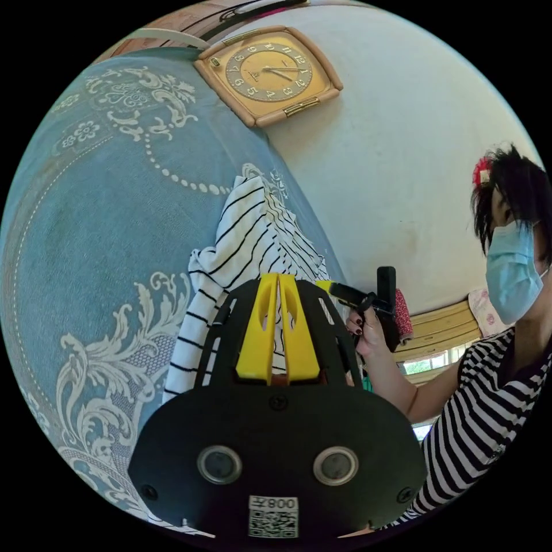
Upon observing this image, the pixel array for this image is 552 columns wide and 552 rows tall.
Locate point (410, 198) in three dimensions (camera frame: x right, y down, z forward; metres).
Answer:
(0.661, -0.408, 0.583)

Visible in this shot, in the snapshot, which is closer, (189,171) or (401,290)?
(189,171)

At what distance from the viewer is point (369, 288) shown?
1.204 metres

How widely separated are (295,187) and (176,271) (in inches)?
24.37

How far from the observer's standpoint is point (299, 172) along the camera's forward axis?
60.6 centimetres

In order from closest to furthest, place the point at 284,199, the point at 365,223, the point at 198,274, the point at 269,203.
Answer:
1. the point at 198,274
2. the point at 269,203
3. the point at 284,199
4. the point at 365,223

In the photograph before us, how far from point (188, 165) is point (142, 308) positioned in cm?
20.4

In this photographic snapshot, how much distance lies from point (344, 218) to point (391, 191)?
28.1 cm

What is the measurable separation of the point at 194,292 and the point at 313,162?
2.253ft

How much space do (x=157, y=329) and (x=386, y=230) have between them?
101.8 cm

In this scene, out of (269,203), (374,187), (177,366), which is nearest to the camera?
(177,366)

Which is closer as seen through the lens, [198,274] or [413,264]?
[198,274]

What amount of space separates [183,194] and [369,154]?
0.719m

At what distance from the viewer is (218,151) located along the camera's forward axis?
239mm

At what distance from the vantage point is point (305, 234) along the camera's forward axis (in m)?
0.528

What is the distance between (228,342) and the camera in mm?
73

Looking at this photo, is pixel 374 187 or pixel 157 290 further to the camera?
pixel 374 187

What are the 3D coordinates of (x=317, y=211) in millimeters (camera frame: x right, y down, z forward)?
(193, -344, 752)

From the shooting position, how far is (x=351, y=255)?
95.4 cm

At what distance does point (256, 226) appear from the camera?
0.267m

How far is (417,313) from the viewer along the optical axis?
1.485 meters

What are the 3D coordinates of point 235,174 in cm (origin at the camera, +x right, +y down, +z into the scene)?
(-8.5, -21.0, 27.4)

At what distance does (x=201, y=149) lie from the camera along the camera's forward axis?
202 mm
